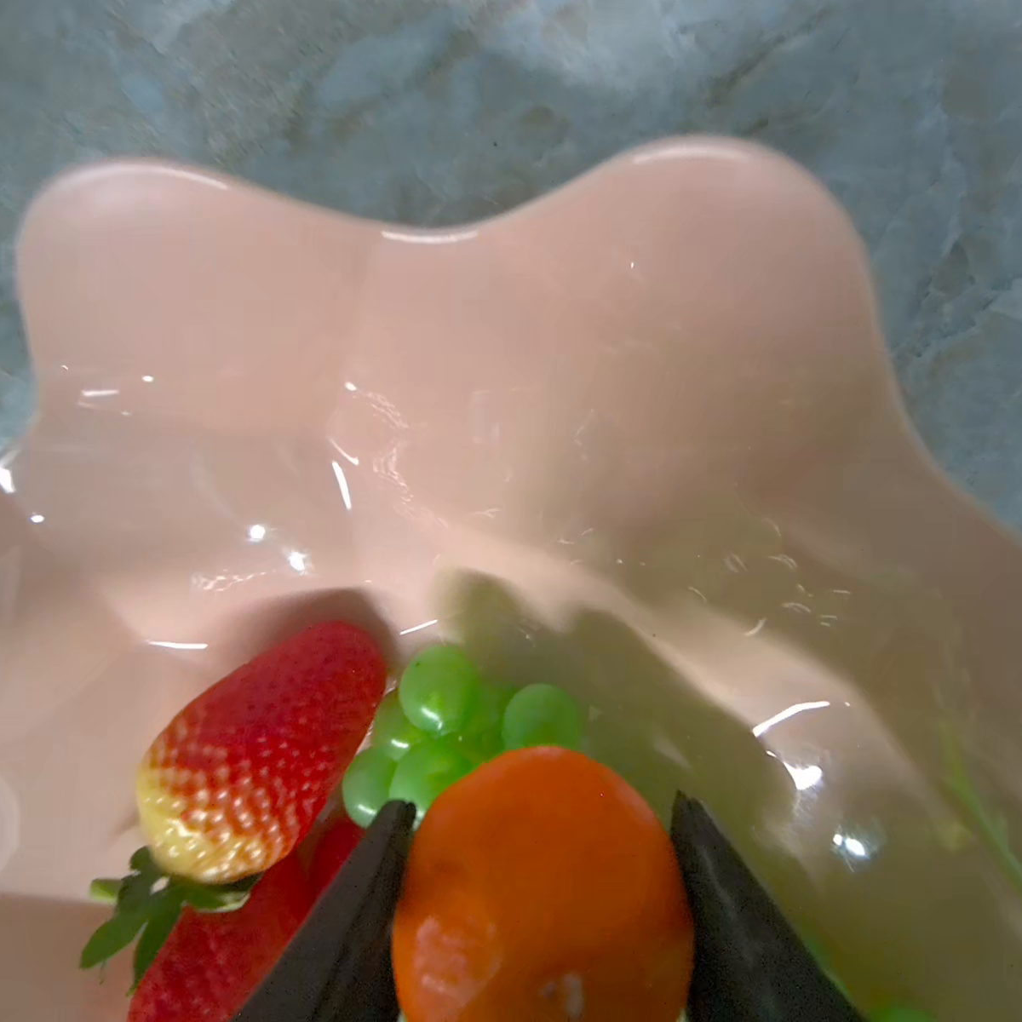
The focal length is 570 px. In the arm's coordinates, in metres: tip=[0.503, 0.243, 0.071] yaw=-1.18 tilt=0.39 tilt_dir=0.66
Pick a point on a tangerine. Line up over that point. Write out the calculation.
Tangerine: pixel (541, 885)
Spot straight below the gripper: (534, 833)
Error right in the image ≈ 0.003 m
Error up in the image ≈ 0.011 m (as if seen from straight overhead; perspective puts the point's pixel below the landing spot)
Image right, in the arm's axes = (cos(yaw), sin(yaw)) = (cos(-1.18), sin(-1.18)) = (0.381, -0.925)
Image up, in the arm's axes = (-sin(yaw), cos(yaw)) = (0.925, 0.381)
Move = error right * image right + error up * image up = 0.003 * (0.381, -0.925) + 0.011 * (0.925, 0.381) = (0.011, 0.001) m
New position = tip + move = (0.503, 0.243) + (0.011, 0.001) = (0.514, 0.244) m
Distance to move = sqrt(0.011^2 + 0.001^2) = 0.011 m
Already lined up (within 0.02 m)? 0.011 < 0.02, so yes
